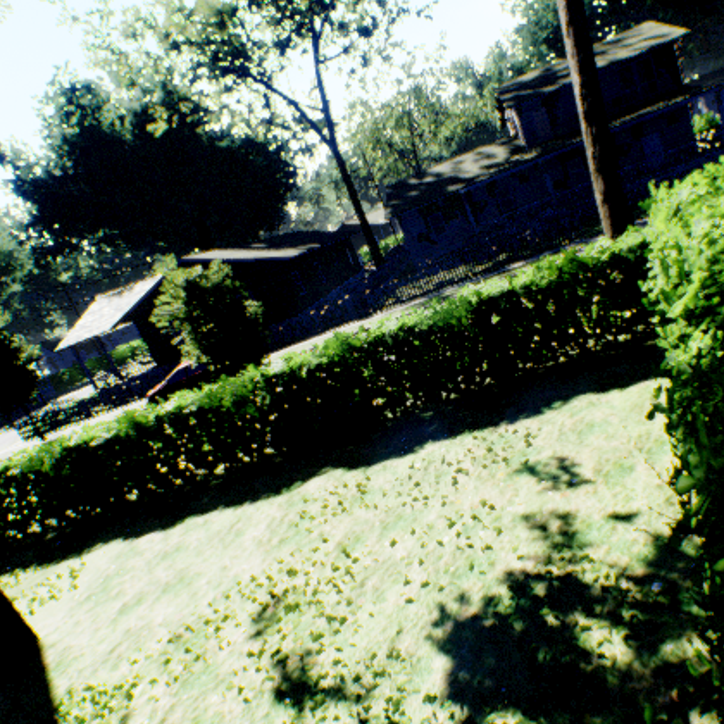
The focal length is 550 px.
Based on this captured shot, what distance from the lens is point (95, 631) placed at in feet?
30.5

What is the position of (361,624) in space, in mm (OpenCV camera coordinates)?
(19, 3088, 6487)

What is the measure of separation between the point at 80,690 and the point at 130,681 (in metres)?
0.87

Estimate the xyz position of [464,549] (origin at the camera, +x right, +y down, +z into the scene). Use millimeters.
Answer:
(1355, 2438, 7039)

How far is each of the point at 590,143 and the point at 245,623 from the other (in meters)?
12.7

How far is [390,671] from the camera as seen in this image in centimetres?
562

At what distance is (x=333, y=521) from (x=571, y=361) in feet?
20.3

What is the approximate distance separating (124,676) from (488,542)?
5.16 m

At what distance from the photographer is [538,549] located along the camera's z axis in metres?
6.39

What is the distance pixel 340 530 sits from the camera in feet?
29.4

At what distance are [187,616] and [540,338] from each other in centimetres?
795

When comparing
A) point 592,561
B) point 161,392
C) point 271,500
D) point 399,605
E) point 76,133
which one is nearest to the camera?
point 592,561

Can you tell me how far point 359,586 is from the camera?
7281 millimetres

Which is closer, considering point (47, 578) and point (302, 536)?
point (302, 536)

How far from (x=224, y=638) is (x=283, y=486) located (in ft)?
14.4

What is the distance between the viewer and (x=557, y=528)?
6592 millimetres

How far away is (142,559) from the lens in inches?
444

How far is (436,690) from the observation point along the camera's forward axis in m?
5.17

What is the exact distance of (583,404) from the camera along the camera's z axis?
9462 mm

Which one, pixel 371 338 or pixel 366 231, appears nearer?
pixel 371 338

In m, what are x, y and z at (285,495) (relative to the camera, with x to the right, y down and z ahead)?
(-1.48, 2.69, 11.28)

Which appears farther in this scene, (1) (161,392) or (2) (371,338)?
(1) (161,392)

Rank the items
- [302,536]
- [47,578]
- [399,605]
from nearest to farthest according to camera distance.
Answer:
[399,605]
[302,536]
[47,578]
